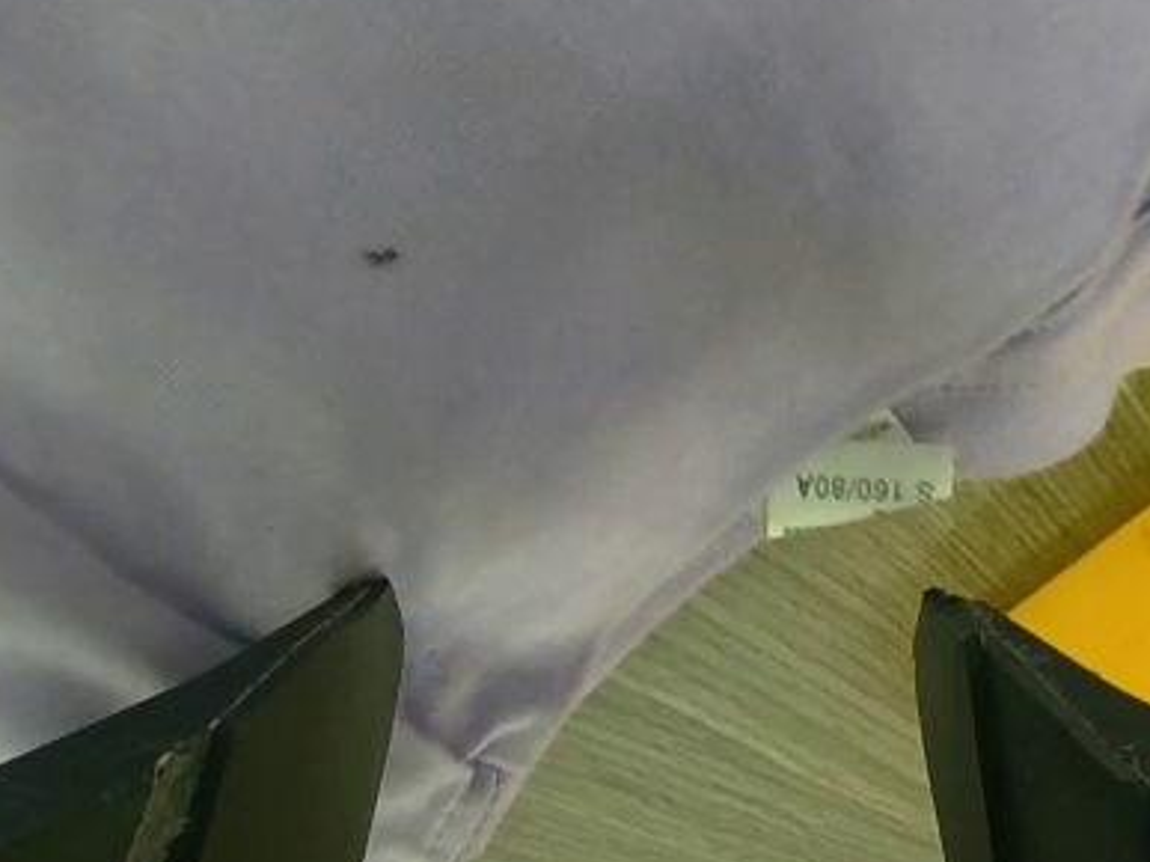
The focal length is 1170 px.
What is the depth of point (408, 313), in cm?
12.7
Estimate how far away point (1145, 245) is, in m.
0.153
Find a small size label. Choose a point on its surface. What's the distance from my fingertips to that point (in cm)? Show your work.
Where the fingertips would meet: at (660, 618), depth ~ 14.9 cm
Small size label: at (851, 485), depth ~ 15.6 cm
Forward = object depth - fingertip depth = 15.6 - 14.9 = 0.7 cm
Right of the fingertips ~ 2.5 cm
Down from the fingertips ~ -1.7 cm
Distance = sqrt(forward**2 + right**2 + down**2) = sqrt(0.7**2 + 2.5**2 + (-1.7)**2) = 3.1 cm
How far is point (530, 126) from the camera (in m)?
0.119
